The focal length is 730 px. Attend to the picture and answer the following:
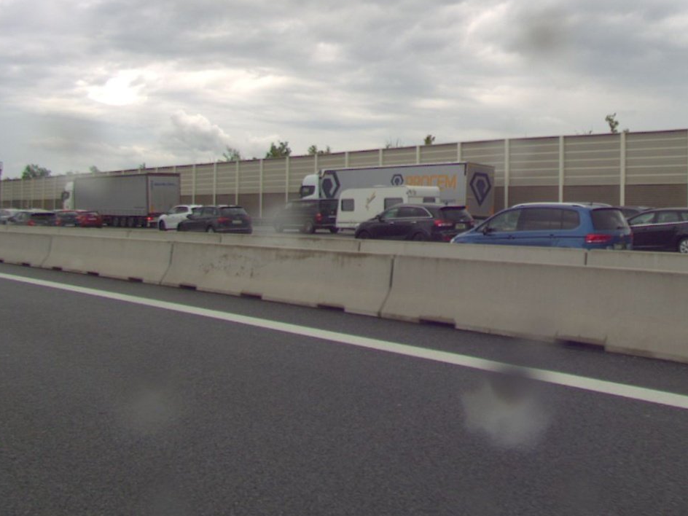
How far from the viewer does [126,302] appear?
1205 cm

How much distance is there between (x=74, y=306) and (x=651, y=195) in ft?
115

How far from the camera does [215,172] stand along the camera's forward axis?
241ft

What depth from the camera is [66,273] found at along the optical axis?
17.4 meters

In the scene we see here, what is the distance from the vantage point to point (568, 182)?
42958mm

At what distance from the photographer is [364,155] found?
2235 inches

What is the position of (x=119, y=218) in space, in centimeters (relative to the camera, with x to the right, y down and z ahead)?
(-1677, -310, 5960)

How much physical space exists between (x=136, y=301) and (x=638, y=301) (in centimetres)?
814

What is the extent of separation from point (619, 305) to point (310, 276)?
508 cm

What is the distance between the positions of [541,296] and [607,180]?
36623 millimetres

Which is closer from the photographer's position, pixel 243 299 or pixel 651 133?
pixel 243 299

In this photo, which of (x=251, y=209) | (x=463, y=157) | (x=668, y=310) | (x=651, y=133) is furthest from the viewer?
(x=251, y=209)

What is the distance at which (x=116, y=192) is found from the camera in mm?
60162

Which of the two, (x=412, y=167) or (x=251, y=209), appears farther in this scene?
(x=251, y=209)

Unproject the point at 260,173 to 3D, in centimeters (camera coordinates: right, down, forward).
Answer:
(-725, -752, 6738)

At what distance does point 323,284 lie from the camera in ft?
34.5

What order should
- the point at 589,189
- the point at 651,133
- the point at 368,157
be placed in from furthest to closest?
the point at 368,157 → the point at 589,189 → the point at 651,133

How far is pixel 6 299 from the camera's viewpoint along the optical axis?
13162mm

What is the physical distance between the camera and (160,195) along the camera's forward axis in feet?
185

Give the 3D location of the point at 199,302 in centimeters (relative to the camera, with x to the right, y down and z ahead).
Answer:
(-225, 66, 1236)

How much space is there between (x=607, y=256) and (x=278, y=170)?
55.3 meters

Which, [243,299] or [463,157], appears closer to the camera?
[243,299]

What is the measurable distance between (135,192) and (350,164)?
52.6 feet
